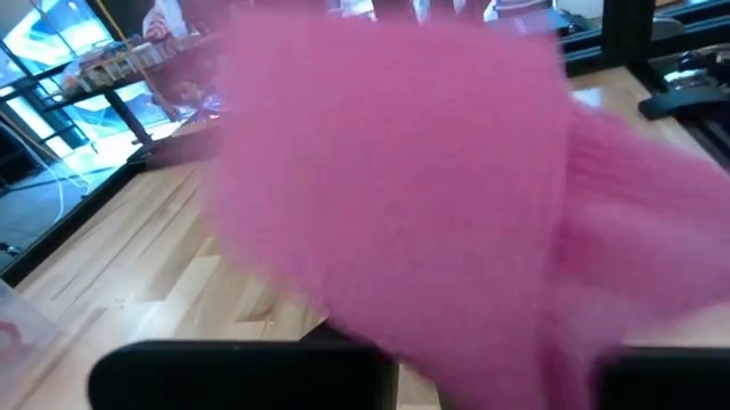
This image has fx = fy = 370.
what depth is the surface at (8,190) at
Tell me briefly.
375.4 centimeters, roughly.

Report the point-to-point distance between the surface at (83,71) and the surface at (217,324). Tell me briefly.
Around 239.3 centimeters.

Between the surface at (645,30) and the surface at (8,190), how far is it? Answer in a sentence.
I'd say 523.3 centimeters.

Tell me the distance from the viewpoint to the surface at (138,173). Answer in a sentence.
The camera is 64.0 centimeters from the surface at (138,173).

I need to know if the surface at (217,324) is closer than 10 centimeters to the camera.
no

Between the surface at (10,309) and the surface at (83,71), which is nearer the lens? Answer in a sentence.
The surface at (10,309) is the nearer one.

